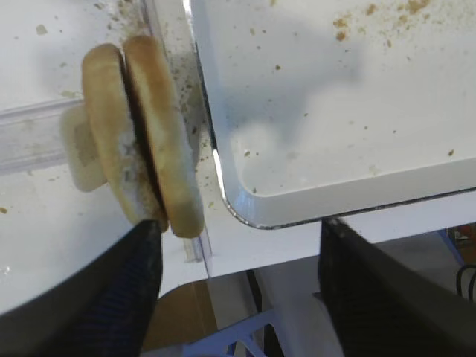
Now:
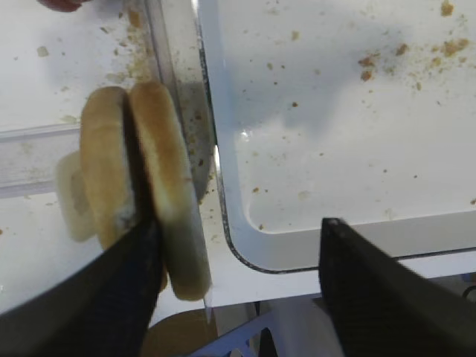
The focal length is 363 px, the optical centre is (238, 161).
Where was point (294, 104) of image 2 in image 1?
[278, 67]
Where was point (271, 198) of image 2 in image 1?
[262, 160]
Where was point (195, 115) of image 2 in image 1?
[186, 84]
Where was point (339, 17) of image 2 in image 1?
out of view
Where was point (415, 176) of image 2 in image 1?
[394, 131]
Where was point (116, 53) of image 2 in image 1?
[109, 28]
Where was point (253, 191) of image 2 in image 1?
[245, 155]
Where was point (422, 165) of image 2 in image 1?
[400, 120]
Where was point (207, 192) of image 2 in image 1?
[201, 159]
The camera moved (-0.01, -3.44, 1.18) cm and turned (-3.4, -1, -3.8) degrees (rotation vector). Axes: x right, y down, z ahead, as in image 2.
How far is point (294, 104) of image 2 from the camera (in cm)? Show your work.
Same point in image 1: (278, 67)
Lens distortion: small
With the camera's turn undone = (278, 67) rotated by (3.4, 1, 3.8) degrees = (292, 47)
Disparity in y = 47 − 104 = -57 px
Pixels from centre = 47 − 161 = -114 px
Depth = (focal length × move down − pixels from centre × move ahead) ÷ disparity = (363 × (-3.44) − (-114) × 1.18) ÷ (-57) = (-1248.72 − (-134.52)) ÷ (-57) = -1114.2 ÷ (-57) = 19.5 cm
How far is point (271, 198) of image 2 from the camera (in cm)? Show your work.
Same point in image 1: (262, 160)
Lens distortion: small
With the camera's turn undone = (262, 160) rotated by (3.4, 1, 3.8) degrees = (269, 140)
Disparity in y = 140 − 198 = -58 px
Pixels from centre = 140 − 161 = -21 px
Depth = (focal length × move down − pixels from centre × move ahead) ÷ disparity = (363 × (-3.44) − (-21) × 1.18) ÷ (-58) = (-1248.72 − (-24.78)) ÷ (-58) = -1223.94 ÷ (-58) = 21.1 cm
